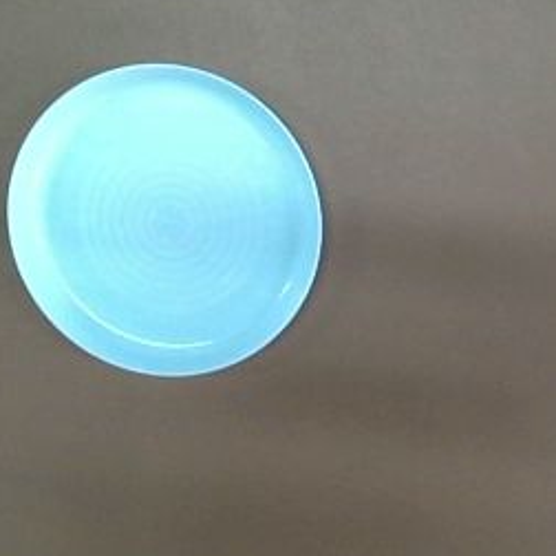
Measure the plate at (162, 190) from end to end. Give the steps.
Physical span ≈ 18.5 cm
Opposite edges: (7, 220), (321, 220)
Span in pixels = 321 - 7 = 314 px
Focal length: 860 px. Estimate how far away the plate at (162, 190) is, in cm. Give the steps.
Distance from the camera = focal length × physical span / span in pixels = 860 × 18.5 / 314 = 50.7 cm
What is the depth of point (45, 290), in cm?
51.6
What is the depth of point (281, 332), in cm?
53.8
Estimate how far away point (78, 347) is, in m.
0.539
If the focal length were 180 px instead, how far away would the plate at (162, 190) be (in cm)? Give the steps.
Distance from the camera = focal length × physical span / span in pixels = 180 × 18.5 / 314 = 10.6 cm
